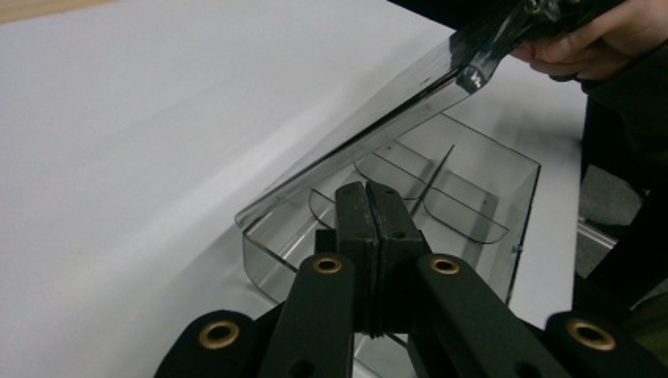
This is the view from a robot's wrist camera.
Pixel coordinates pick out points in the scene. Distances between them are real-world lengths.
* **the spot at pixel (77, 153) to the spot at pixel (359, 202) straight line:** 22 cm.
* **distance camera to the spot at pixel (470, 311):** 6 cm.
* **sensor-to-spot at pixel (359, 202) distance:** 10 cm.
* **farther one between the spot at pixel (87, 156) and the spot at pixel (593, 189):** The spot at pixel (593, 189).
